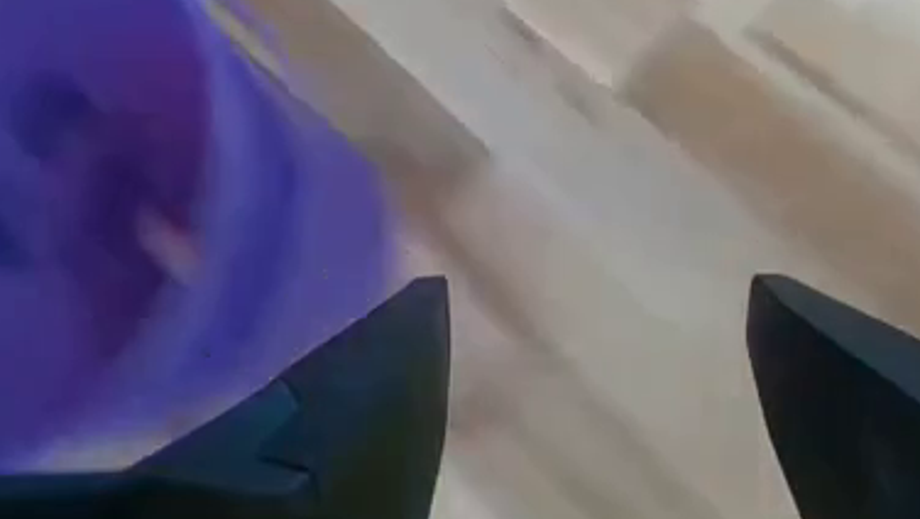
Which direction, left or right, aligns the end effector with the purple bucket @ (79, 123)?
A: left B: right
A
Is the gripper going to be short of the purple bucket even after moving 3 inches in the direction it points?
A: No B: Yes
B
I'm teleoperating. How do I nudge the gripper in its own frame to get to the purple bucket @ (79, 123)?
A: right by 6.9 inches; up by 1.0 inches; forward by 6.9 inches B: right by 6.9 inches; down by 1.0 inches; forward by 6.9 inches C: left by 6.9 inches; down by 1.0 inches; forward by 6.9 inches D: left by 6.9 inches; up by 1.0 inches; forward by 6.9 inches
C
